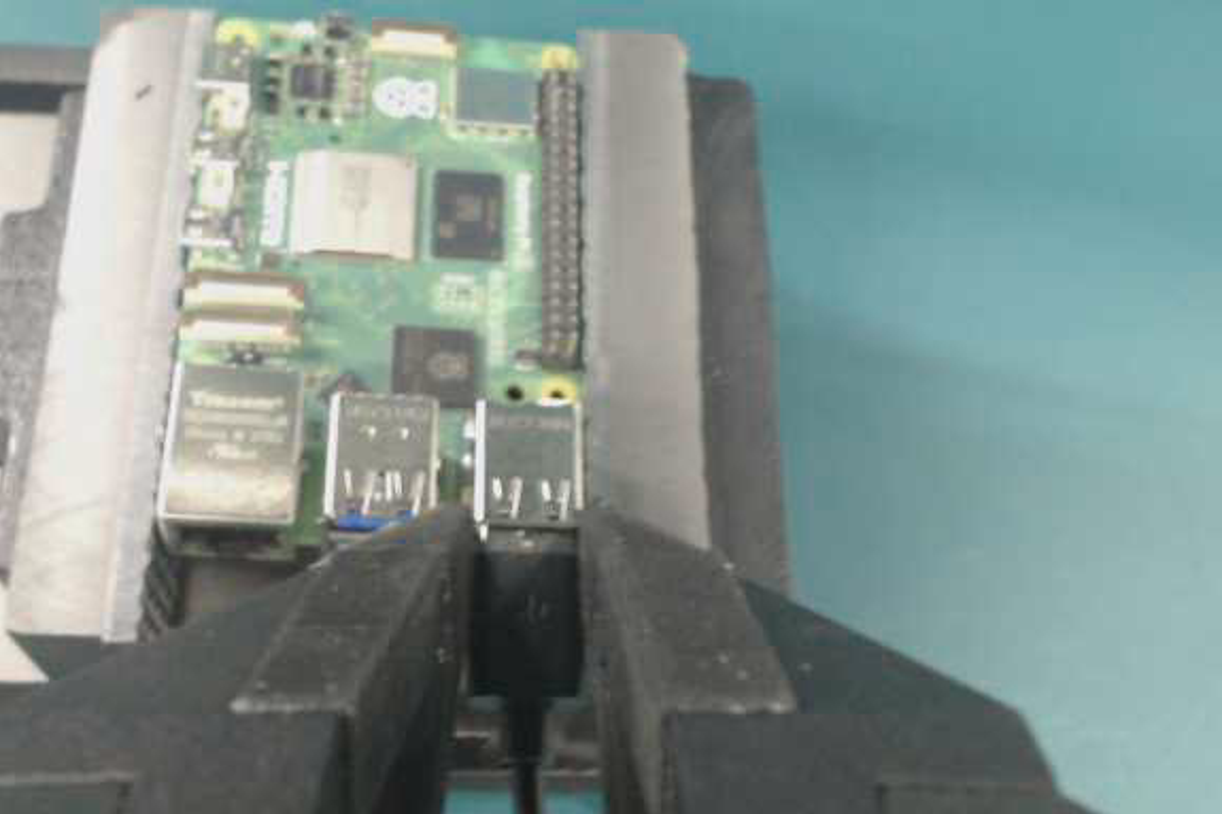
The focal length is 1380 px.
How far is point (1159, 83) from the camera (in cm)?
30.7
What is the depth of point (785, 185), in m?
0.285
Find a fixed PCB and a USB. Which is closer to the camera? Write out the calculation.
Fixed PCB: pixel (394, 256), depth ≈ 19.7 cm
USB: pixel (528, 604), depth ≈ 16.8 cm
Depths: 16.8 < 19.7
Closer: USB
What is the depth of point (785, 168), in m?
0.287
